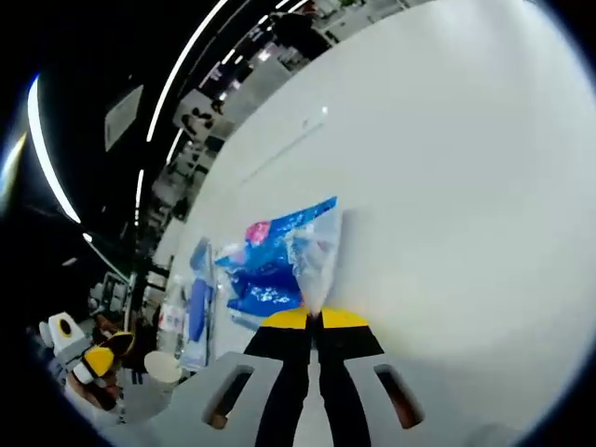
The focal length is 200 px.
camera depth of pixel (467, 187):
3.5 inches
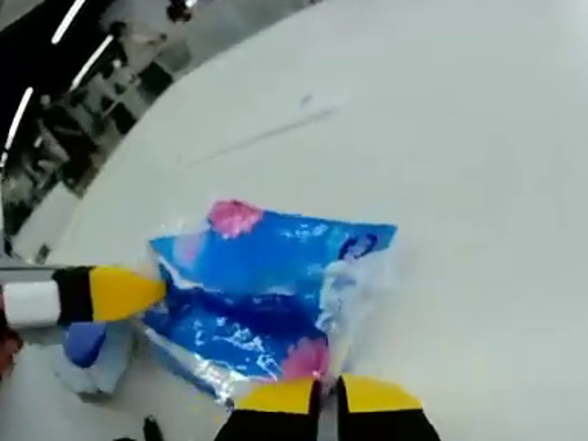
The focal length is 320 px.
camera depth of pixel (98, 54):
130.6 inches
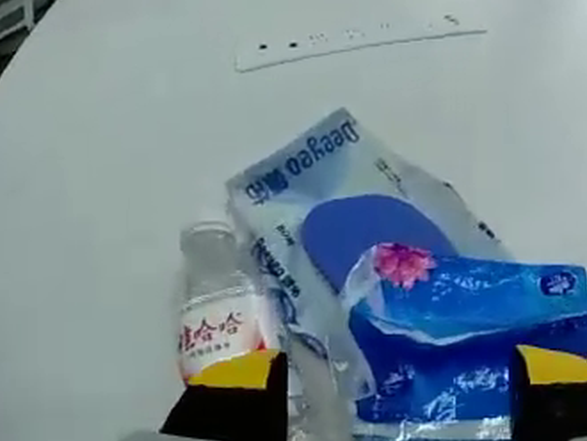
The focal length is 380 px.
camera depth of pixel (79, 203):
11.3 inches
